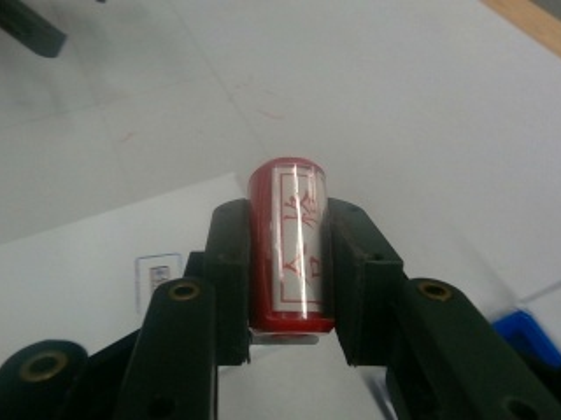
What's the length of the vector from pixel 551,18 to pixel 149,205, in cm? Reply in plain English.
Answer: The vector from pixel 551,18 to pixel 149,205 has a length of 47.2 cm.
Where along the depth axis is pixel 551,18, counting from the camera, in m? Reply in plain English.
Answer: From the lens, pixel 551,18 is about 0.433 m away.
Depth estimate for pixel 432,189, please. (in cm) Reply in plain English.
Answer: Relative to the camera, pixel 432,189 sits at a depth of 25.9 cm.
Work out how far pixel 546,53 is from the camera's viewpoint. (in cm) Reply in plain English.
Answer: The camera is separated from pixel 546,53 by 37.0 cm.
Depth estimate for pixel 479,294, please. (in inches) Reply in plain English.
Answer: The distance from the camera to pixel 479,294 is 8.7 in.
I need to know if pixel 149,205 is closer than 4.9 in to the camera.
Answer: No
